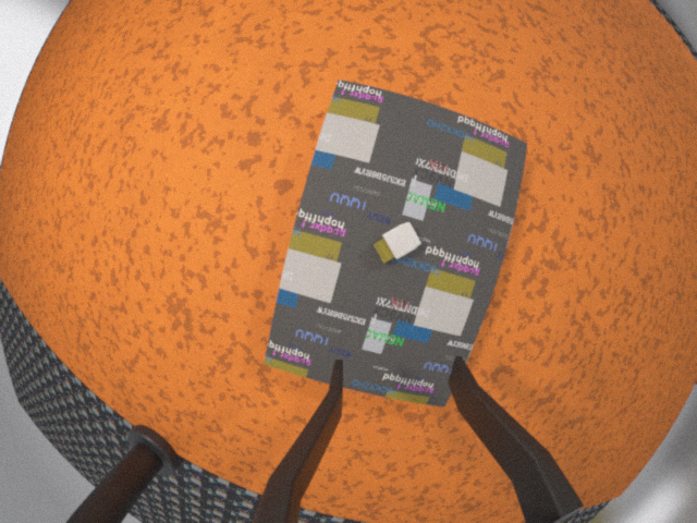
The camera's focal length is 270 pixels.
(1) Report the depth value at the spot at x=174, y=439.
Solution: Around 26.4 centimeters.
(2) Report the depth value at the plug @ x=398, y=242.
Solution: Around 18.2 centimeters.
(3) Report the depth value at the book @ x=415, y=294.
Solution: Around 19.6 centimeters.
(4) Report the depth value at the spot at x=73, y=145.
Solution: Around 22.1 centimeters.
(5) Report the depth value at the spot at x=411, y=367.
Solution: Around 20.4 centimeters.
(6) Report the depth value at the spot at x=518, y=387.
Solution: Around 23.3 centimeters.
